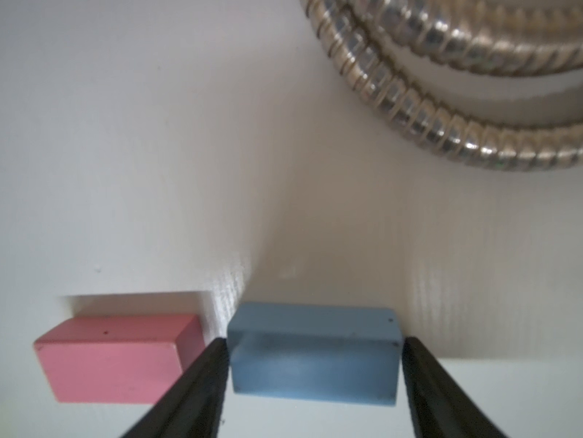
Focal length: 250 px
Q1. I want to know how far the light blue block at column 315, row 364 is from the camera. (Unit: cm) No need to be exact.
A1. roughly 9 cm

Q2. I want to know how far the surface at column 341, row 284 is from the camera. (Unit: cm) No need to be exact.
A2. roughly 9 cm

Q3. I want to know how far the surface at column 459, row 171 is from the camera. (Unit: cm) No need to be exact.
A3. roughly 8 cm

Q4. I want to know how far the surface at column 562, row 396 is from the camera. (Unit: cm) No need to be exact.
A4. roughly 9 cm

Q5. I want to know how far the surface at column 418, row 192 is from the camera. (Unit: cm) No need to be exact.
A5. roughly 8 cm

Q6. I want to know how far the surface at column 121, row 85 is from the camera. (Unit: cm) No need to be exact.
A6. roughly 8 cm

